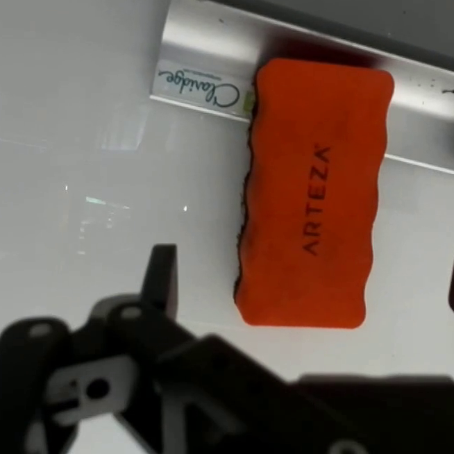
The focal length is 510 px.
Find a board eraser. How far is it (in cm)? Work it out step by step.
Pixel: (316, 144)
Edges: (295, 325), (326, 64)
Size in pixels = sqrt((326 - 295)^2 + (325 - 64)^2) = 263 px
Physical size: about 11.0 cm
Depth = focal length * physical size / size in pixels = 510 * 11.0 / 263 = 21.3 cm
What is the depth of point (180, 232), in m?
0.259
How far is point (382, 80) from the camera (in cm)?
21.1
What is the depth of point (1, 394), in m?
0.089
